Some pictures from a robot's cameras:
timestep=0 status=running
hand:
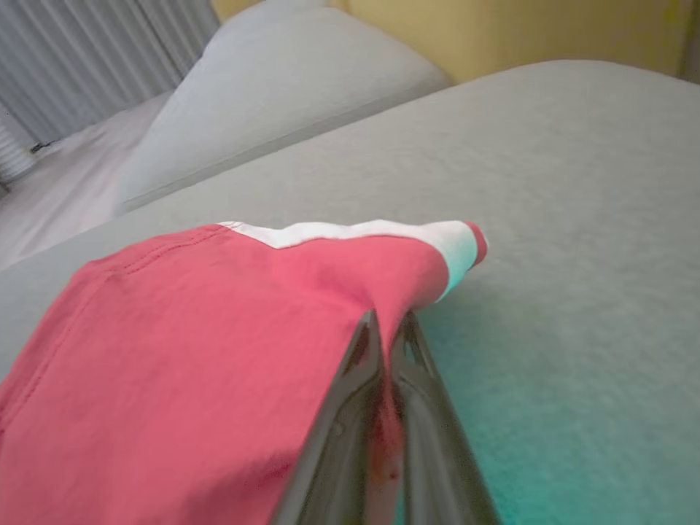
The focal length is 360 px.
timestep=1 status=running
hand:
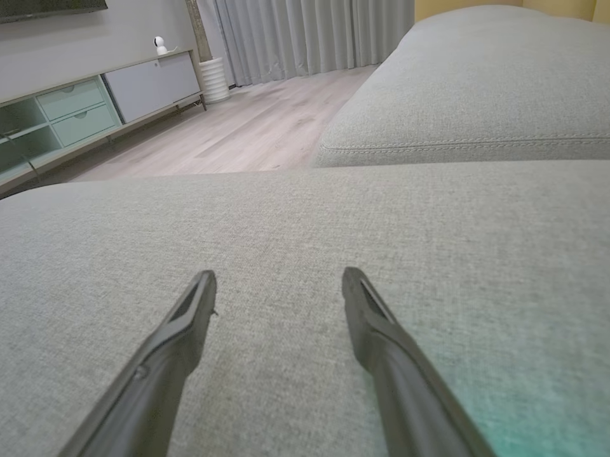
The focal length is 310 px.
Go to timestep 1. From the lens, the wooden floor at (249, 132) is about 189.0 cm away.
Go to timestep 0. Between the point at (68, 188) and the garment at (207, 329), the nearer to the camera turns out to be the garment at (207, 329).
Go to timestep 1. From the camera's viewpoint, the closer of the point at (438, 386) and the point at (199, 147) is the point at (438, 386).
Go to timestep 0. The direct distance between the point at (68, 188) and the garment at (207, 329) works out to 246.3 cm.
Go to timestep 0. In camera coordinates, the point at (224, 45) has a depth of 119.7 cm.
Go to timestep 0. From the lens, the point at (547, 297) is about 14.5 cm away.
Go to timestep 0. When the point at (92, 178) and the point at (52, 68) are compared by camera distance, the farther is the point at (52, 68).
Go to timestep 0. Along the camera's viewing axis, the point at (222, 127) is 56.7 cm out.
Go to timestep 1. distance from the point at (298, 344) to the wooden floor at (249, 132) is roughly 191.7 cm
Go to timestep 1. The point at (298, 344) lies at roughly 10.1 cm from the camera.
